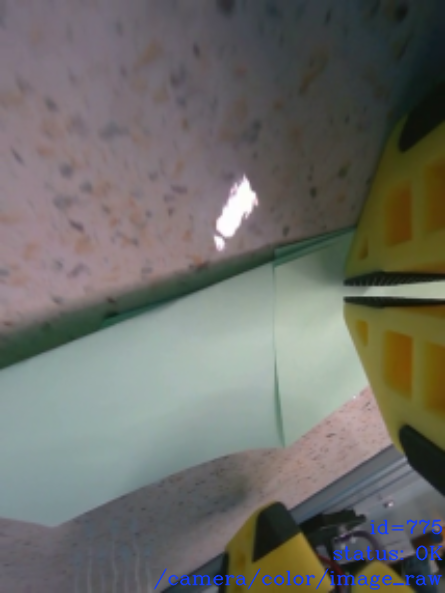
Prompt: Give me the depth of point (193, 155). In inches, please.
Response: That's 2.4 inches.

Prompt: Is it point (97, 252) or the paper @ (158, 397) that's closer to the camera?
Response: Point (97, 252) is nearer.

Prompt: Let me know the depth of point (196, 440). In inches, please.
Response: Looks like 5.6 inches.

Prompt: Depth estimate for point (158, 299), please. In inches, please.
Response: 3.3 inches.

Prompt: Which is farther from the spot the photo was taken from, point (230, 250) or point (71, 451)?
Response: Point (71, 451), it's more distant.

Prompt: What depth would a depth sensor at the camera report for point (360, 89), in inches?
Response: 2.4 inches, roughly.

